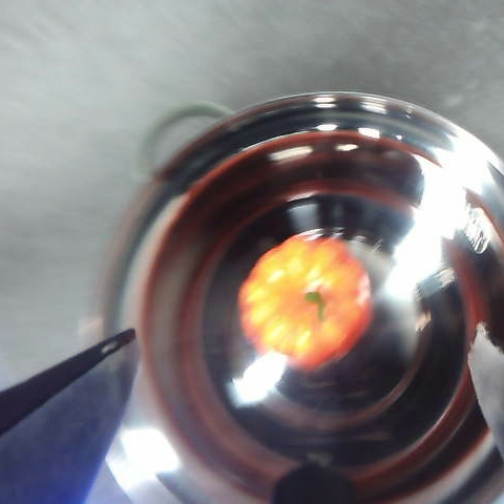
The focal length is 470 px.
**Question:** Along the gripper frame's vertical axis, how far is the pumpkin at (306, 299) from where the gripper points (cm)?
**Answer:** down by 5.0

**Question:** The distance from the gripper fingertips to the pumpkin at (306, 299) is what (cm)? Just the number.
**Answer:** 13.3

